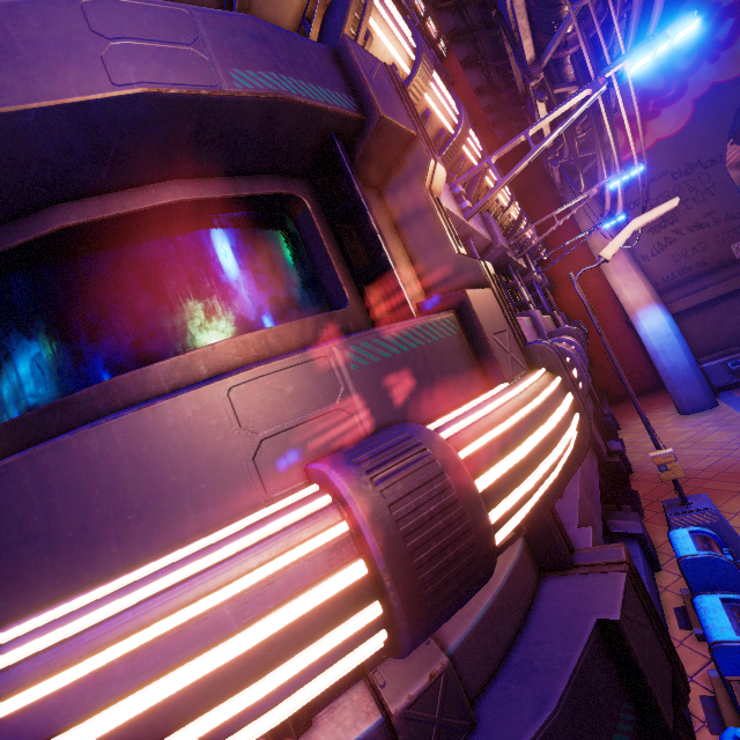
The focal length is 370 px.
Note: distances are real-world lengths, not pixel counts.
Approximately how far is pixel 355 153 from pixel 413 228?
0.79 m

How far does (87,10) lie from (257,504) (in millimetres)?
2867

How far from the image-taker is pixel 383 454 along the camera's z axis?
1.59 m

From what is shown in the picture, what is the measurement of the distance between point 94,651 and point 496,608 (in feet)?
8.07

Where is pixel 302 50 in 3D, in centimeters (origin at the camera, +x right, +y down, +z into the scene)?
(-50, -236, 273)

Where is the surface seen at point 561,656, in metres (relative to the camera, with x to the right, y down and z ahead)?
(1.23, 1.83, 2.37)

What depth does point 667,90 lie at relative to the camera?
15930 millimetres

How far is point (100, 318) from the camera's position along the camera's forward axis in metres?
2.46

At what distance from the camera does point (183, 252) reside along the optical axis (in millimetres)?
2650

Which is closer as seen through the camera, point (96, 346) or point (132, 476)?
point (132, 476)

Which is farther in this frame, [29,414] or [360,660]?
[29,414]

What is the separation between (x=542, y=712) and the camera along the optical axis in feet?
6.77

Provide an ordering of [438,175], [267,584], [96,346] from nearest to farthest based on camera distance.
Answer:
[267,584], [96,346], [438,175]

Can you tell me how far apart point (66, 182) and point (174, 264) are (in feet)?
2.34

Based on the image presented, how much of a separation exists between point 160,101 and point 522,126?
2044 cm

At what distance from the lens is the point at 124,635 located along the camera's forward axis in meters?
1.17

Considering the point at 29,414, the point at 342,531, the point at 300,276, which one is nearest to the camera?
the point at 342,531

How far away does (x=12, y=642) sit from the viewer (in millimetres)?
1230

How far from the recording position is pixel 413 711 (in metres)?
2.03

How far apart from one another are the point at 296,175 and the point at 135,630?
9.95 ft

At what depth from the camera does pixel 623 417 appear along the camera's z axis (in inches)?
661

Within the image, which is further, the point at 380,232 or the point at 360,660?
the point at 380,232

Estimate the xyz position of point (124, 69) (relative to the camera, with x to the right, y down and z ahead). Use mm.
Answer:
(-1361, -1661, 2049)
